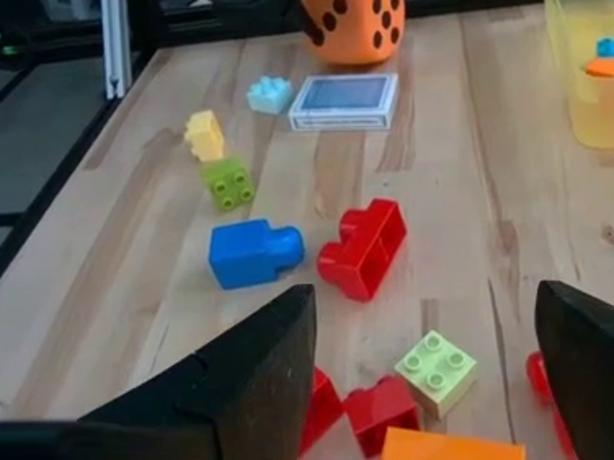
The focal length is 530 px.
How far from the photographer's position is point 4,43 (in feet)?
2.493

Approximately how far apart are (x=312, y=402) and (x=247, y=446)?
0.208m

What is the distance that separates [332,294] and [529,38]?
14.63 inches

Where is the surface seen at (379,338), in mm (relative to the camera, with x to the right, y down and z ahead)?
(44, 65, 317)

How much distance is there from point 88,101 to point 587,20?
0.553 meters

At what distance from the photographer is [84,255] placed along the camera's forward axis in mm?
437

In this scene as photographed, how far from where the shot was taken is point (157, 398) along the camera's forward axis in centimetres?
6.6

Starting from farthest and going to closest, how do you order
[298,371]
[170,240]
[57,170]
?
[57,170] → [170,240] → [298,371]

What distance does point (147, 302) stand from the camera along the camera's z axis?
0.385 meters

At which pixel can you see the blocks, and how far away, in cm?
(361, 247), 33.0 cm

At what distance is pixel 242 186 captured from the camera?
1.417 ft

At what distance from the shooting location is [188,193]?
1.522 ft

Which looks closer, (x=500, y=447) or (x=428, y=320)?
(x=500, y=447)

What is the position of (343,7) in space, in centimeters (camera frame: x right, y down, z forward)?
(3.6, -21.0, 49.5)

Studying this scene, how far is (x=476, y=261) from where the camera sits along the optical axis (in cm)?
33.9

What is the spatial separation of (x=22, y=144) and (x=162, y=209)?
263.1 centimetres

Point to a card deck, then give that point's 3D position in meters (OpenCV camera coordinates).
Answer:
(343, 100), at (0.035, -0.120, 0.487)

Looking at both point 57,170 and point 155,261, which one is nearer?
point 155,261

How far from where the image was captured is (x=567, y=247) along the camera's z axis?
12.96 inches
